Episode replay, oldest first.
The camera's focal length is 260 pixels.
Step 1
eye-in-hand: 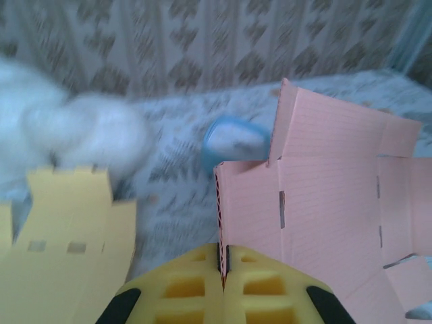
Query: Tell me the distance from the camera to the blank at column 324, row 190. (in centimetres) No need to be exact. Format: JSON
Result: {"estimate_cm": 17}
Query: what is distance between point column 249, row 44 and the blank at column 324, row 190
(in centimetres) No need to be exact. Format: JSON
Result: {"estimate_cm": 44}
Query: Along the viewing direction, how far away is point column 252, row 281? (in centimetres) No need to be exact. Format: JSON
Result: {"estimate_cm": 7}
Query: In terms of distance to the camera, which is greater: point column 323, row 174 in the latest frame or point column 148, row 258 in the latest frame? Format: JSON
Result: {"estimate": "point column 148, row 258 in the latest frame"}
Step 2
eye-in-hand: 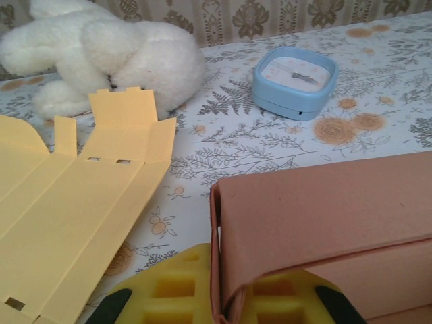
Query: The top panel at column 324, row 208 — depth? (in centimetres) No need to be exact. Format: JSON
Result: {"estimate_cm": 9}
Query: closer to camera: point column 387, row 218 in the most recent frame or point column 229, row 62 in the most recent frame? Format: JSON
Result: {"estimate": "point column 387, row 218 in the most recent frame"}
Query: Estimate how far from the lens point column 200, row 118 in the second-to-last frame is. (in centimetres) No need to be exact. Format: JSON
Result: {"estimate_cm": 45}
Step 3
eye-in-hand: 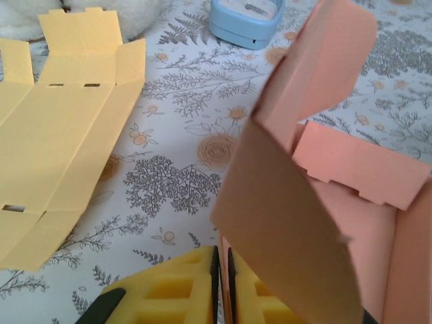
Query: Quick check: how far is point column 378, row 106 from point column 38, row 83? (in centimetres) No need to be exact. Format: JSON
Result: {"estimate_cm": 38}
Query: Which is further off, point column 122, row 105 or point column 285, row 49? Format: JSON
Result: {"estimate": "point column 285, row 49"}
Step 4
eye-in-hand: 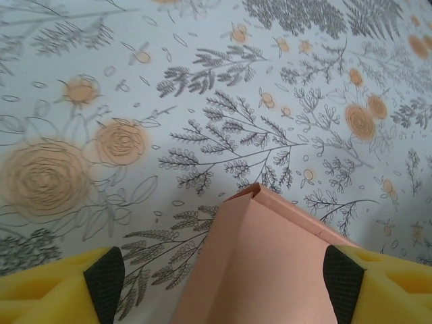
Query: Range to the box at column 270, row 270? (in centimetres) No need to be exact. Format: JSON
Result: {"estimate_cm": 12}
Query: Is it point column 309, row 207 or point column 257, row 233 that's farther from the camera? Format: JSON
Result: {"estimate": "point column 309, row 207"}
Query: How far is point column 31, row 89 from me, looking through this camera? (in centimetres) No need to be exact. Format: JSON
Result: {"estimate_cm": 14}
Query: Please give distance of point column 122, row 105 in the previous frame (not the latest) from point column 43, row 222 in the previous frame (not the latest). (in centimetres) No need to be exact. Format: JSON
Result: {"estimate_cm": 12}
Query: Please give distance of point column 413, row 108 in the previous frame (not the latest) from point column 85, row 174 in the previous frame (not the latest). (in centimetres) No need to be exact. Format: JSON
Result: {"estimate_cm": 34}
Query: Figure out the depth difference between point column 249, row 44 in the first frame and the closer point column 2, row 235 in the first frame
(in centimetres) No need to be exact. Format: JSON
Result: {"estimate_cm": 25}
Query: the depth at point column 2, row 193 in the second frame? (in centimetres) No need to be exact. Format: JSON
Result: {"estimate_cm": 28}
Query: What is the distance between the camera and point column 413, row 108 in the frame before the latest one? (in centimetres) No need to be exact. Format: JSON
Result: {"estimate_cm": 29}
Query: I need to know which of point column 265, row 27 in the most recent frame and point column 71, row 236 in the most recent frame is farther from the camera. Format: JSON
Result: {"estimate": "point column 265, row 27 in the most recent frame"}
